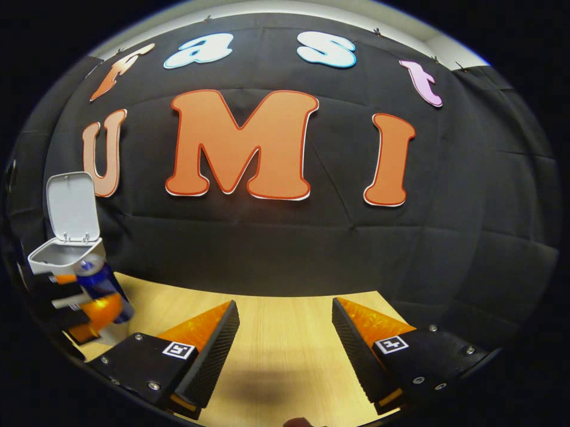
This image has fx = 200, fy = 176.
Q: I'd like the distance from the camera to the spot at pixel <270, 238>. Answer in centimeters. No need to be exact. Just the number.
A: 52
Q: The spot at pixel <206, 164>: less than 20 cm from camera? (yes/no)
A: no
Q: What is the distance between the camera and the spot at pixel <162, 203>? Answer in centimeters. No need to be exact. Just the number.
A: 45
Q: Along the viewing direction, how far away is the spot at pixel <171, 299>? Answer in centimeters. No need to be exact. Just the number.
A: 52
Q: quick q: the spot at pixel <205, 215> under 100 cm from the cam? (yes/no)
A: yes
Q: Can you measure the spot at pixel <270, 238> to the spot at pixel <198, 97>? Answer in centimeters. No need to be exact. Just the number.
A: 49
